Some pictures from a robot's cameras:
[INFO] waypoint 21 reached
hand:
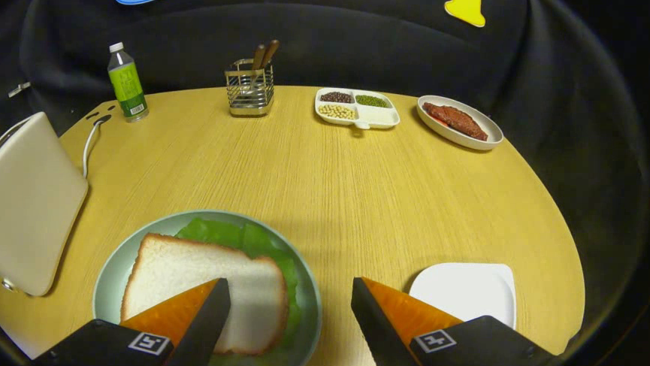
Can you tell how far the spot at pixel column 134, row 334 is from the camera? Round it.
The depth is 5 centimetres.

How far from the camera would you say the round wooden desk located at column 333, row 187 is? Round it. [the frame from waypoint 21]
It's 30 centimetres away.

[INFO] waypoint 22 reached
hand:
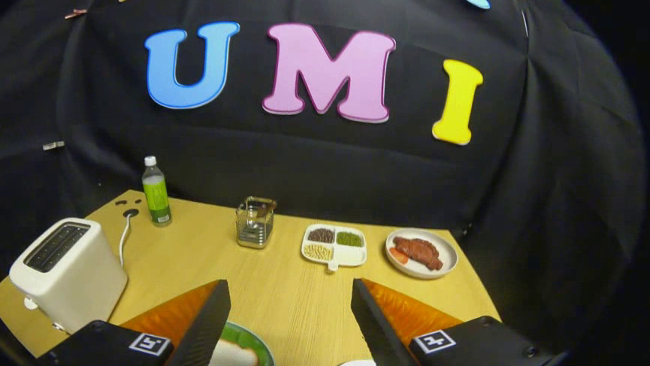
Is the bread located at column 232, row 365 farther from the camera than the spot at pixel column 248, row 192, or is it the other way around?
The spot at pixel column 248, row 192 is the more distant one.

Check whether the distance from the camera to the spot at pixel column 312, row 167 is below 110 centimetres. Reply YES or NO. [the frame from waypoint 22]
YES

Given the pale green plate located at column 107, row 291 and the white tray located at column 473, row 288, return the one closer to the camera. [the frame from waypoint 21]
That would be the pale green plate.

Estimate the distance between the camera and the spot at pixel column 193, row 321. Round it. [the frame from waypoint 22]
8 centimetres.

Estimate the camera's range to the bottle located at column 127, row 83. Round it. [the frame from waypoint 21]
Somewhere near 34 centimetres.

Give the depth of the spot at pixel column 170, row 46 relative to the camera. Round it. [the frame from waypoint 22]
Somewhere near 53 centimetres.

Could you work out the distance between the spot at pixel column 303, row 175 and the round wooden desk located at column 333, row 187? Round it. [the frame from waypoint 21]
Around 4 centimetres, point to point.

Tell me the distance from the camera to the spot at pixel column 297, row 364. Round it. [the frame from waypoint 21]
It's roughly 13 centimetres from the lens.

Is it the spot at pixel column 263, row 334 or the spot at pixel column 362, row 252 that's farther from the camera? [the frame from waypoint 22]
The spot at pixel column 362, row 252 is further away.

